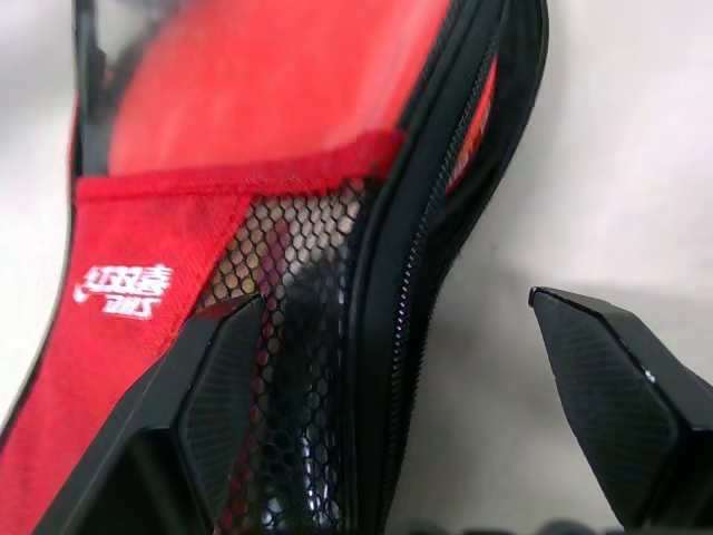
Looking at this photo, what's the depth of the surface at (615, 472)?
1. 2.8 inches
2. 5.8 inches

1

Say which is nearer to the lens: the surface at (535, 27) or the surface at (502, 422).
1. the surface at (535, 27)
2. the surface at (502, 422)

2

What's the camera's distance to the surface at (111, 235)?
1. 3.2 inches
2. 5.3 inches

2

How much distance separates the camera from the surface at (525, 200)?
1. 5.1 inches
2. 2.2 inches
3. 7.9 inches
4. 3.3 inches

1

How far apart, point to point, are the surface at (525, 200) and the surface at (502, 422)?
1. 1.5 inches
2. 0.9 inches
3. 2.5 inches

3

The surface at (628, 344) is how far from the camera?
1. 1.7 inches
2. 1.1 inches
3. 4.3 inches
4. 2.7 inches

4

